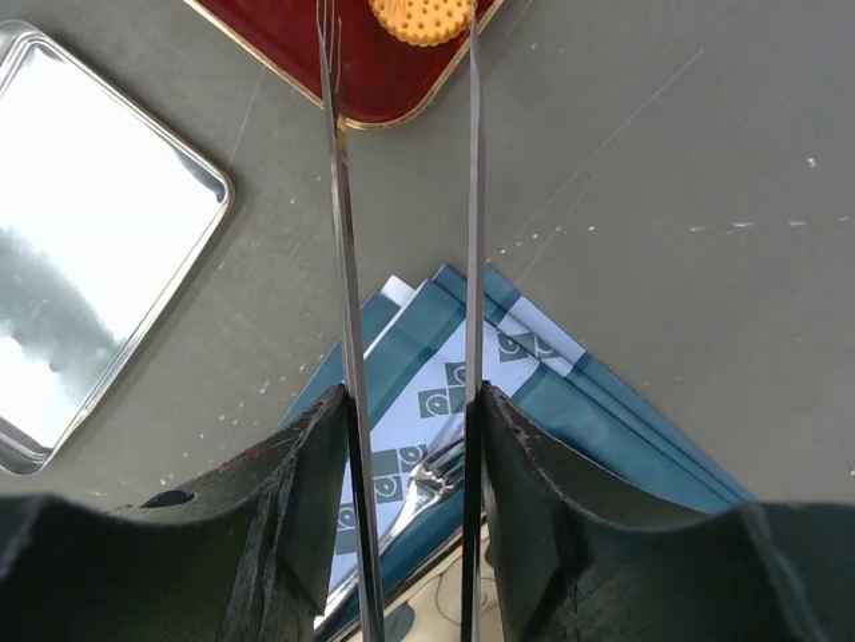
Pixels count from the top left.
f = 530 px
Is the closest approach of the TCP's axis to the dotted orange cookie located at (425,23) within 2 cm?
no
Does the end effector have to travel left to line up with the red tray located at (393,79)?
yes
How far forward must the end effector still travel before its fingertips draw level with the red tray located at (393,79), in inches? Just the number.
6
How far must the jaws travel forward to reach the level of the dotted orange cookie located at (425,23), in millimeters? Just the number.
159
